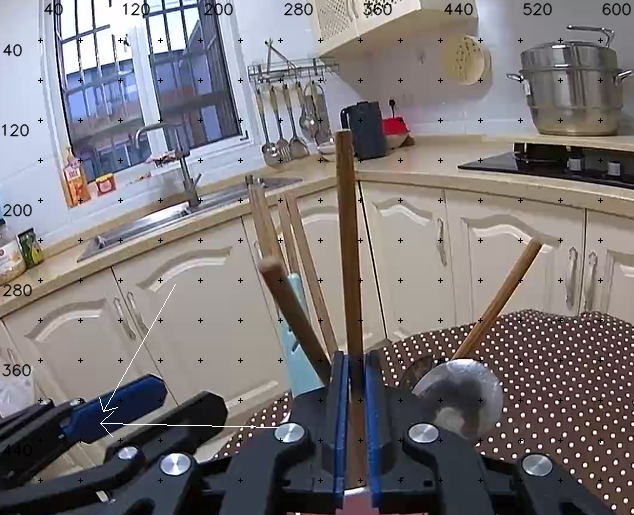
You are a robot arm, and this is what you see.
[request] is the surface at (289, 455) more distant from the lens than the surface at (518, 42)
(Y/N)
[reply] N.
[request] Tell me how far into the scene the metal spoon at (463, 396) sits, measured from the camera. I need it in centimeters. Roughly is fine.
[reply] 13 cm.
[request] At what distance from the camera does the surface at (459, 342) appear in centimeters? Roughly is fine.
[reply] 37 cm.
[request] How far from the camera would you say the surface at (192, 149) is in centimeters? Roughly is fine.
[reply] 153 cm.
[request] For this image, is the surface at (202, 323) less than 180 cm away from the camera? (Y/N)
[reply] Y.
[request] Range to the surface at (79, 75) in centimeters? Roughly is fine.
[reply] 124 cm.
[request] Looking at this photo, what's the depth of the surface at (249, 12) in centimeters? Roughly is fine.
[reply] 141 cm.
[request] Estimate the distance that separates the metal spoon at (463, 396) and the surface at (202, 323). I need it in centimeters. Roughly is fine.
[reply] 103 cm.
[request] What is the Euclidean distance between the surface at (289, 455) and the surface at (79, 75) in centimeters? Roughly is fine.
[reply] 181 cm.
